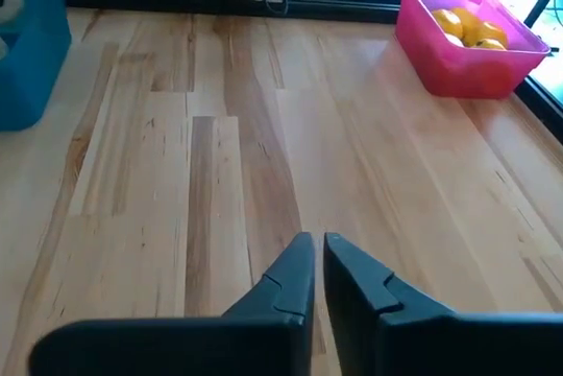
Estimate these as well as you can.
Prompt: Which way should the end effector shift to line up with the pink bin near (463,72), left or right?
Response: right

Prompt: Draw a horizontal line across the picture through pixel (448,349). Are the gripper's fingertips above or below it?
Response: The gripper's fingertips appear above pixel (448,349) in the picture.

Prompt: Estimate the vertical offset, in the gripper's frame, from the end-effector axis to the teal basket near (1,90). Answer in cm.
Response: Move the gripper 3.6 cm up.

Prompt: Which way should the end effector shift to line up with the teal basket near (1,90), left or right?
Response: left

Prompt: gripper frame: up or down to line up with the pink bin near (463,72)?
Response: It's up.

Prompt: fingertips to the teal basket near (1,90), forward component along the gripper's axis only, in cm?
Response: Around 17.5 cm forward.

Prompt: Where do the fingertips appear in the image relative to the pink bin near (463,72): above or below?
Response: The fingertips appear below the pink bin near (463,72) in the image.

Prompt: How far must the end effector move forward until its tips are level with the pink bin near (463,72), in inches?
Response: Approx. 12.2 in.

